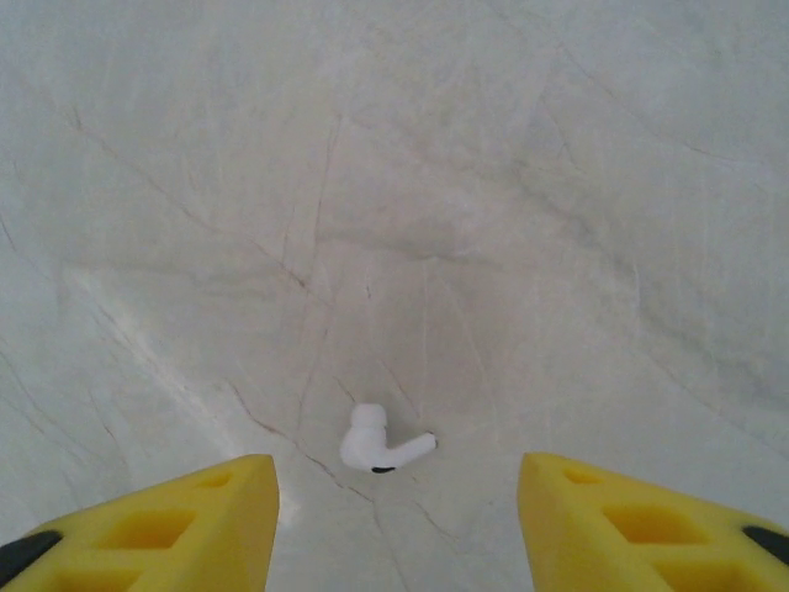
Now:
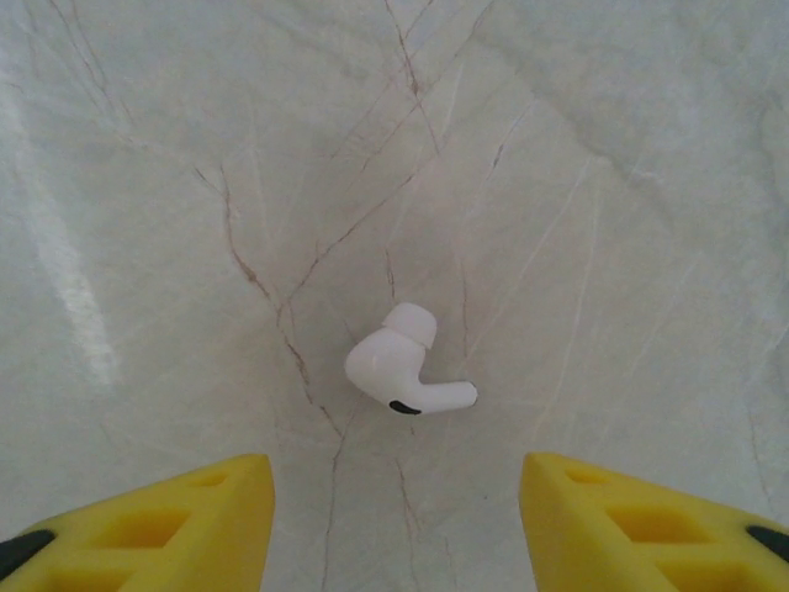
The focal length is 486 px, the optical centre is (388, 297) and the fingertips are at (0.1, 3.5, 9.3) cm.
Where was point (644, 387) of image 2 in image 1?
[557, 378]
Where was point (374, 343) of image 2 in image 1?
[350, 438]
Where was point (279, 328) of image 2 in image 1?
[300, 451]
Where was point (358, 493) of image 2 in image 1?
[403, 534]
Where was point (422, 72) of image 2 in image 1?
[301, 274]
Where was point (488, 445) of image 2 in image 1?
[470, 466]
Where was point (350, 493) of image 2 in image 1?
[398, 536]
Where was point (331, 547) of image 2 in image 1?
[406, 578]
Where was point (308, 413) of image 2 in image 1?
[345, 495]
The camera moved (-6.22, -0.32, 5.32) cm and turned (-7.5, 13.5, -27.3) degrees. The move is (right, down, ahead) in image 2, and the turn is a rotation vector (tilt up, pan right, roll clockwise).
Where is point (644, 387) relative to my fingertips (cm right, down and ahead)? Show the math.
Same point in image 1: (557, 378)
Lens distortion: small
Corrected for the turn = (557, 378) rotated by (7.5, -13.5, 27.3) degrees = (401, 352)
Parallax in x = 401 − 644 = -243 px
Pixels from centre = 401 − 388 = 13 px
Depth = (focal length × move right − pixels from centre × move ahead) ÷ parallax = (486 × (-6.22) − 13 × 5.32) ÷ (-243) = (-3022.92 − 69.16) ÷ (-243) = -3092.08 ÷ (-243) = 12.7 cm
Right of the camera = (x − centre x) × depth ÷ focal length = (644 − 388) × 12.7 ÷ 486 = 6.7 cm
Down from the camera = (y − centre y) × depth ÷ focal length = (387 − 297) × 12.7 ÷ 486 = 2.4 cm
From the fingertips = (right, down, depth) − fingertips = (6.7, 2.4, 12.7) − (0.1, 3.5, 9.3) = (6.6, -1.1, 3.4) cm
Between the fingers? no
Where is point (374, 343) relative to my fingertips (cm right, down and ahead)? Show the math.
Same point in image 1: (350, 438)
Lens distortion: small
Corrected for the turn = (350, 438) rotated by (7.5, -13.5, 27.3) degrees = (188, 318)
Parallax in x = 188 − 374 = -186 px
Pixels from centre = 188 − 388 = -200 px
Depth = (focal length × move right − pixels from centre × move ahead) ÷ parallax = (486 × (-6.22) − (-200) × 5.32) ÷ (-186) = (-3022.92 − (-1064)) ÷ (-186) = -1958.92 ÷ (-186) = 10.5 cm
Right of the camera = (x − centre x) × depth ÷ focal length = (374 − 388) × 10.5 ÷ 486 = -0.3 cm
Down from the camera = (y − centre y) × depth ÷ focal length = (343 − 297) × 10.5 ÷ 486 = 1.0 cm
From the fingertips = (right, down, depth) − fingertips = (-0.3, 1.0, 10.5) − (0.1, 3.5, 9.3) = (-0.4, -2.5, 1.2) cm
Between the fingers? no
